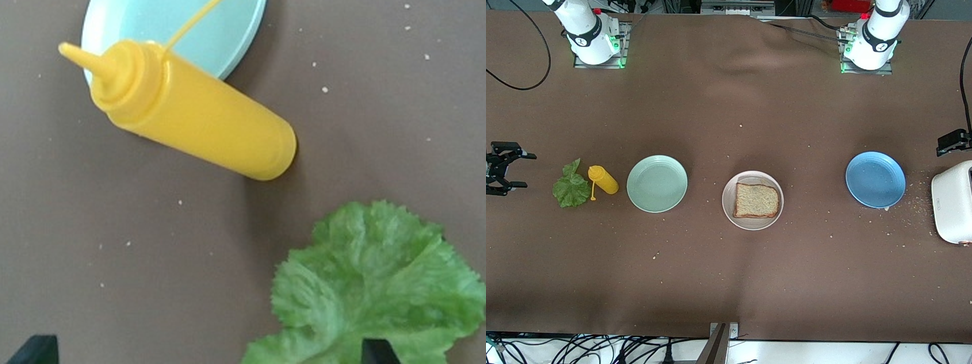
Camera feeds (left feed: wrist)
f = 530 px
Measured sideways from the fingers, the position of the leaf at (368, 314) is 0.081 metres to the right.
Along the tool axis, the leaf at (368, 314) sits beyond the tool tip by 0.134 metres.
